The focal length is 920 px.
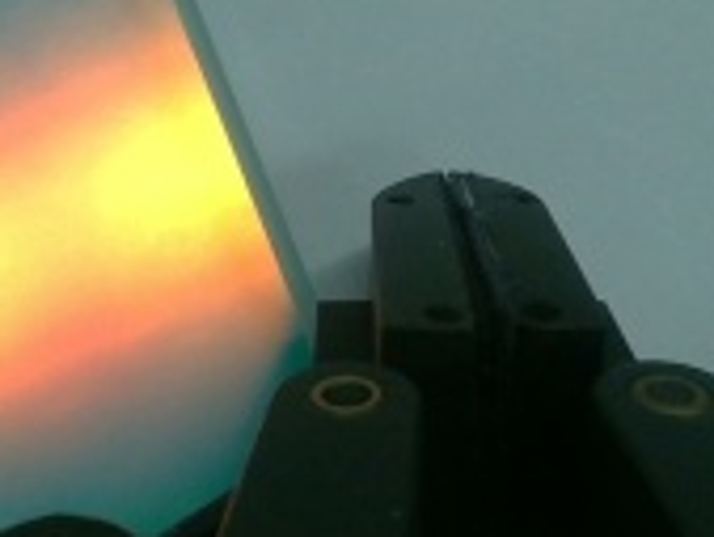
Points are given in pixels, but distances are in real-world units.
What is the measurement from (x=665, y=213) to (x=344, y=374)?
0.232 ft

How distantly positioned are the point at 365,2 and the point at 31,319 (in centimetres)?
6.0

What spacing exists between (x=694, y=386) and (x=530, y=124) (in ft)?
0.192

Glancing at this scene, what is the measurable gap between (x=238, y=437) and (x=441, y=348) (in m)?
0.035

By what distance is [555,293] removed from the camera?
81 mm

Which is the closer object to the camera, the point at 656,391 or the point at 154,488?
the point at 656,391

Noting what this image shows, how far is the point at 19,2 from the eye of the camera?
108 millimetres

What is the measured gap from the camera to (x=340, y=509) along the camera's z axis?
0.199 ft

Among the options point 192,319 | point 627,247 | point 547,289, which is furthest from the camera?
point 627,247

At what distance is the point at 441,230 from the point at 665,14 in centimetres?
6.8

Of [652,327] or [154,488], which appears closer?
[154,488]

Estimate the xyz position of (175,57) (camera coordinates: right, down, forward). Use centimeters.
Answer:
(-2.2, -2.6, 11.2)

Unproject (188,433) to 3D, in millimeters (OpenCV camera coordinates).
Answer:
(-18, 18, 101)

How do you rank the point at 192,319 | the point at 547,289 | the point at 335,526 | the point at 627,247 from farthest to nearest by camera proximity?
the point at 627,247, the point at 192,319, the point at 547,289, the point at 335,526

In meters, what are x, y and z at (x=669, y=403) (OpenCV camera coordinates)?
(0.025, 0.011, 0.074)

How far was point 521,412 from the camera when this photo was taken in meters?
0.079

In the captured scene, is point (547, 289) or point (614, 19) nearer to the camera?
point (547, 289)

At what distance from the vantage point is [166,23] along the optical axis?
0.370ft

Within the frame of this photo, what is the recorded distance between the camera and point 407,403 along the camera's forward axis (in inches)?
2.83

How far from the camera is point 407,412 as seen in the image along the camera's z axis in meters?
0.071

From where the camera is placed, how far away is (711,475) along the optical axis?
6.4 cm

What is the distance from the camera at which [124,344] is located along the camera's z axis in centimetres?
10.1
